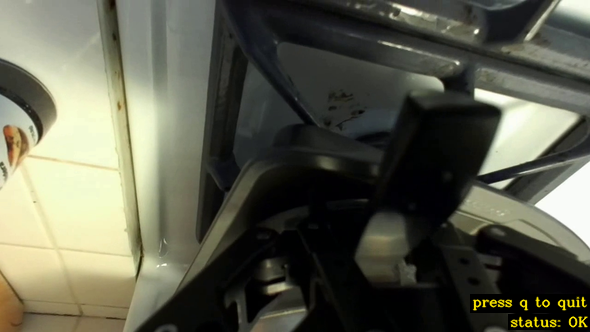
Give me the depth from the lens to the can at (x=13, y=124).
160 mm.

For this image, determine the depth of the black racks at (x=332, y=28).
162 mm.

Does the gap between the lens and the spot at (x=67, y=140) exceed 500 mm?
No.

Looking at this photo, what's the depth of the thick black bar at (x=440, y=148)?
87 mm.

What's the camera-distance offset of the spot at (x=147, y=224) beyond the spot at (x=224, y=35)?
119 mm.

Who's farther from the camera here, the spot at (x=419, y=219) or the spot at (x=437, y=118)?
The spot at (x=419, y=219).

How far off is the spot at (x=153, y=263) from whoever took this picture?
329 mm.

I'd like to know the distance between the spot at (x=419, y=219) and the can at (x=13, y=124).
185 mm.

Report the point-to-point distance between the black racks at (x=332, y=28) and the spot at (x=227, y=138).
98 mm.

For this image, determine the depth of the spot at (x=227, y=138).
220 mm.

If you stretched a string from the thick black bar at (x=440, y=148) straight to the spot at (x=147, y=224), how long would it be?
262 mm.

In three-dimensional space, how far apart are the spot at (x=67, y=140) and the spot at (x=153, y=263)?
164 mm.

